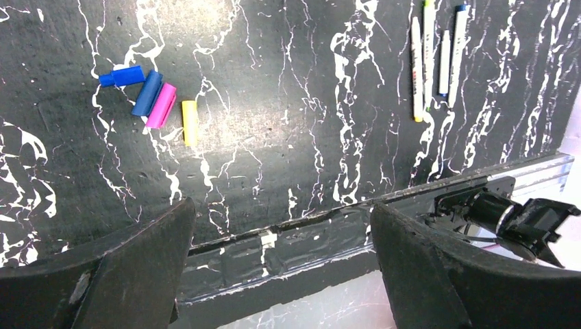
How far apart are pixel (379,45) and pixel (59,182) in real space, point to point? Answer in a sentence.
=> Measured in 3D, the distance from pixel (379,45) to pixel (59,182) is 355 millimetres.
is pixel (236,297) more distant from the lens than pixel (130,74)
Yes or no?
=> Yes
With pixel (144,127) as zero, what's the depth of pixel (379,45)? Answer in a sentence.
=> Pixel (379,45) is more remote from the camera than pixel (144,127) by 72 millimetres.
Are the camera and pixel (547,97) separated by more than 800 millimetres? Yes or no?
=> No
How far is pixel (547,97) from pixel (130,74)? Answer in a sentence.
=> Taking depth into account, pixel (547,97) and pixel (130,74) are 648 millimetres apart.
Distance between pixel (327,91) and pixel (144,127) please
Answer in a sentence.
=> Going straight from pixel (327,91) to pixel (144,127) covers 194 millimetres.
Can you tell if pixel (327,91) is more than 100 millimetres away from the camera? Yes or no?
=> Yes
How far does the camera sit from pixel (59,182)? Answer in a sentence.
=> Seen from the camera, pixel (59,182) lies at a depth of 257 millimetres.
